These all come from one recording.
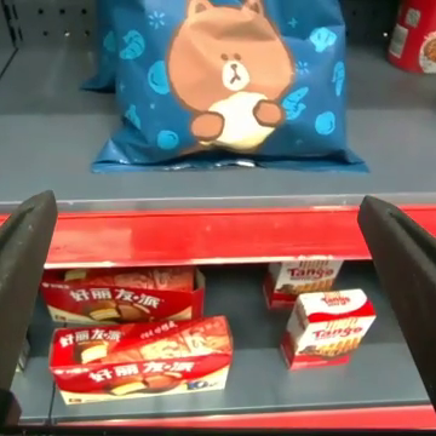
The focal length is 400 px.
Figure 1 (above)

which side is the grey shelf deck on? left
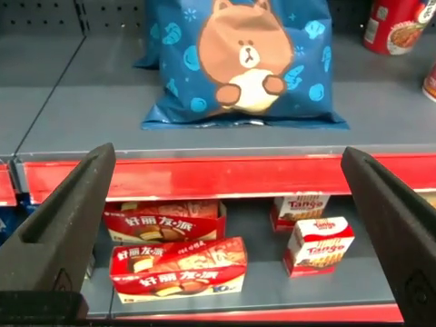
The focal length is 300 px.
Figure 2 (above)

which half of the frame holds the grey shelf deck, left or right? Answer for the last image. left
